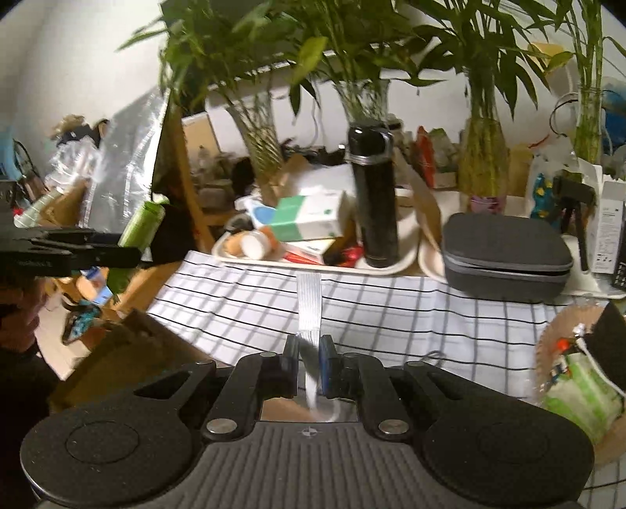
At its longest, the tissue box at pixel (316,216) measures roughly 15 cm.
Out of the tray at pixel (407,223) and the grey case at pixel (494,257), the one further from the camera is the tray.
